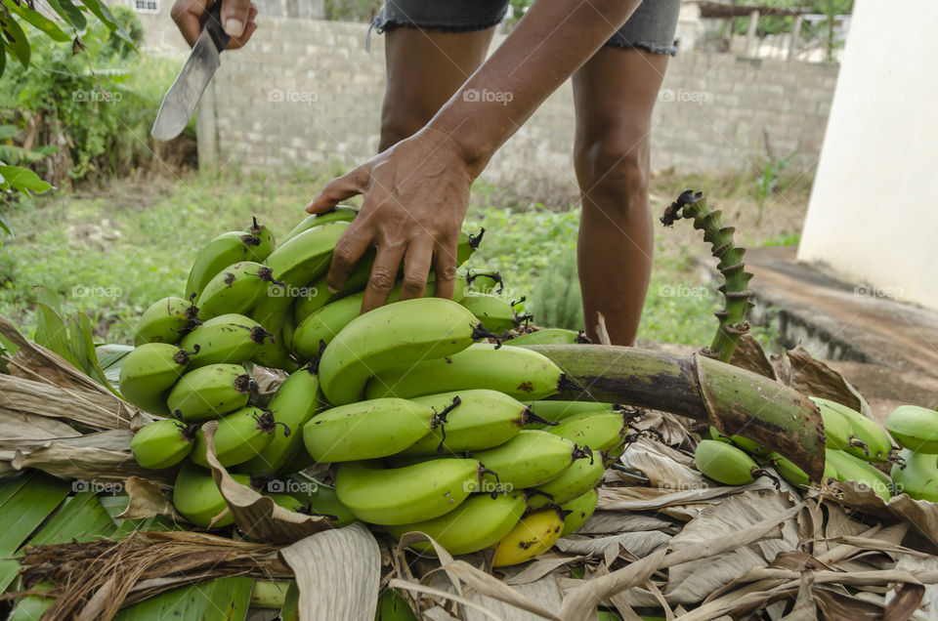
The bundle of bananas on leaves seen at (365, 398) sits 76.2 centimeters from the camera.
